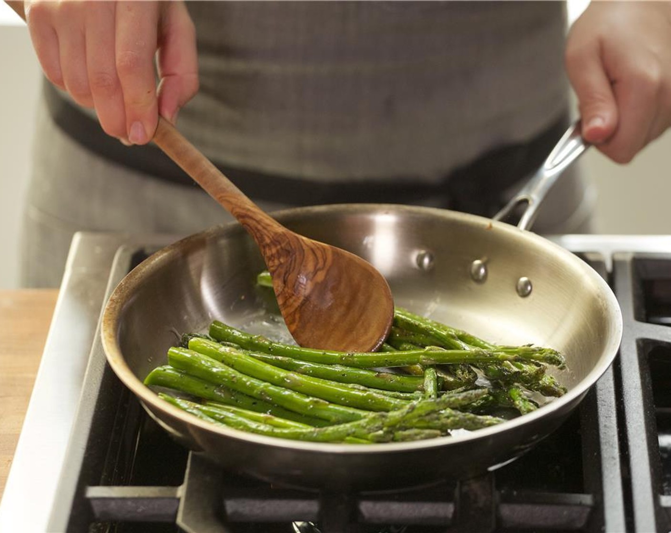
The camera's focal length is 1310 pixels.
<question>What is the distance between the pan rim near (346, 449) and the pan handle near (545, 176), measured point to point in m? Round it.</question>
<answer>0.28 metres</answer>
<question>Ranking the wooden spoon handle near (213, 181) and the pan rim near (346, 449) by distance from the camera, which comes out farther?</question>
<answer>the wooden spoon handle</answer>
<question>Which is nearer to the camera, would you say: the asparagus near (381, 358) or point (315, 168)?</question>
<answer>the asparagus near (381, 358)</answer>
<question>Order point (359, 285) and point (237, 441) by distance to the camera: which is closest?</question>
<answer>point (237, 441)</answer>
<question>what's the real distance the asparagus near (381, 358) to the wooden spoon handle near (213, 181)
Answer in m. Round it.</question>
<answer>0.14 metres</answer>
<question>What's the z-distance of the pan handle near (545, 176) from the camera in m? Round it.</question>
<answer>0.77 metres</answer>
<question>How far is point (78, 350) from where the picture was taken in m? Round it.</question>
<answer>0.69 metres</answer>
